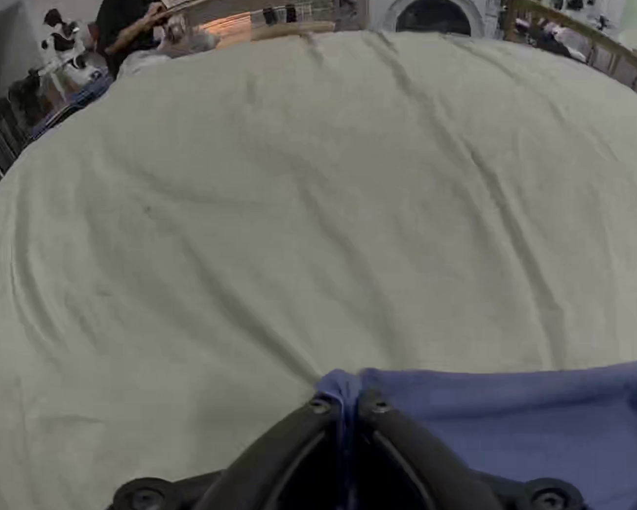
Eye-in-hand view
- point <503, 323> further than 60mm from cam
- yes
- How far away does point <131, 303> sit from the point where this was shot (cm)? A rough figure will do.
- 15cm
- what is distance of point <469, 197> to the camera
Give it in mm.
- 171mm
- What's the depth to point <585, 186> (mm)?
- 170mm
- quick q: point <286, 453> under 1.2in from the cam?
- no
